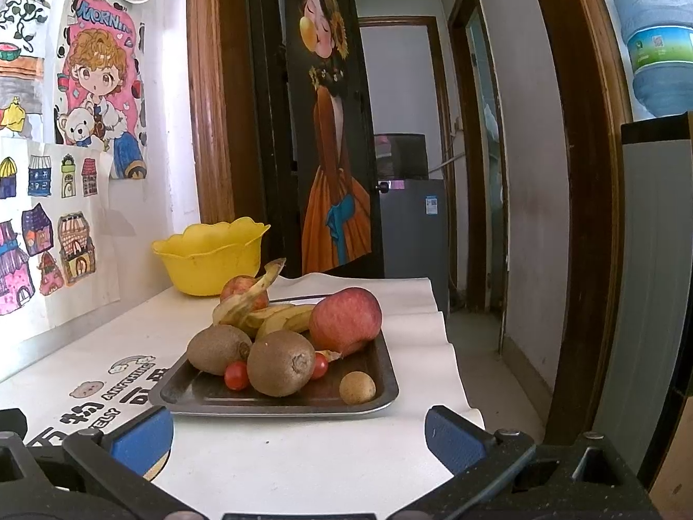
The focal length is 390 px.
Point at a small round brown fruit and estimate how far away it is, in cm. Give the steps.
Location: (357, 387)
Opposite edges: (338, 388), (375, 388)
Size in the image = 375 − 338 = 37 px
Actual size ≈ 2.8 cm
Depth = focal length × actual size ÷ size in the image = 390 × 2.8 ÷ 37 = 29.5 cm
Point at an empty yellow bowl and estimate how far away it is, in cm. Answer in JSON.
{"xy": [211, 258], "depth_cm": 61.3}
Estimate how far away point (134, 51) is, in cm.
58.4
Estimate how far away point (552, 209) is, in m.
1.058
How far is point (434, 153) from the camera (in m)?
2.275
